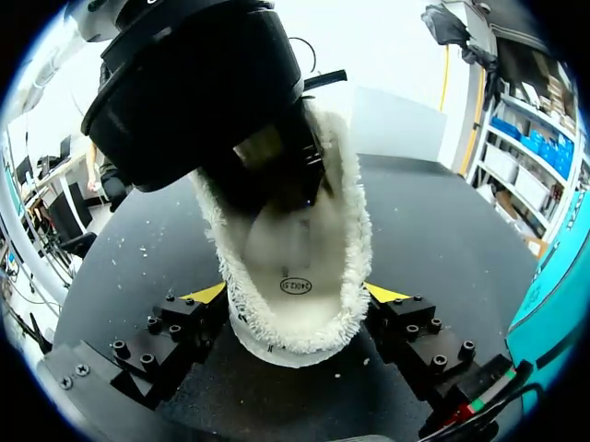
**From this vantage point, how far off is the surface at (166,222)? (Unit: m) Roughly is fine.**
0.17 m

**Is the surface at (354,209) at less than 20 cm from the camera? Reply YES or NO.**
YES

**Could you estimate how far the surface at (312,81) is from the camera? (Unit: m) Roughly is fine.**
0.09 m

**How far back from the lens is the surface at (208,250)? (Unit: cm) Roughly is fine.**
15 cm

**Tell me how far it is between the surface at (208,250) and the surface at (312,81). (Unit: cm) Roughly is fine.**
14 cm

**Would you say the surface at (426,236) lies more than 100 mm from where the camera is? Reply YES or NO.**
YES

